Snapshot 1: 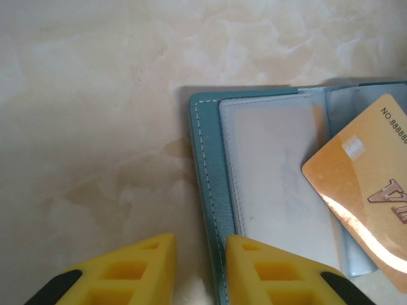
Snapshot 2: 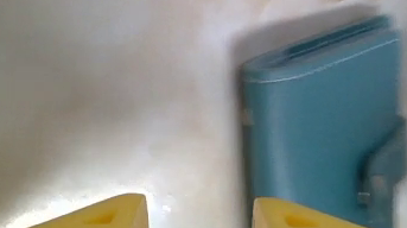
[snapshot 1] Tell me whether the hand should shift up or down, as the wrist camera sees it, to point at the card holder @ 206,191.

Up

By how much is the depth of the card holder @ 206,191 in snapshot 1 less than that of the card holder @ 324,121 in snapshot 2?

42 mm

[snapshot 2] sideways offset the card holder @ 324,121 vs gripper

Right by 36 mm

